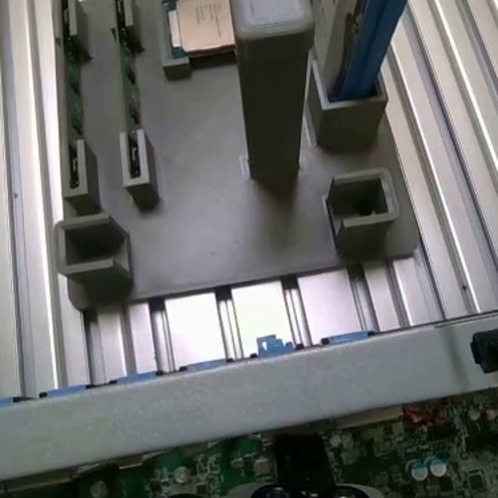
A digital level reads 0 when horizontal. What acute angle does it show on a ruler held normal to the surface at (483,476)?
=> 89°
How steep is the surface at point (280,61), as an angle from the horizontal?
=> 83°
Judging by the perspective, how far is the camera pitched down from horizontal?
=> 72°
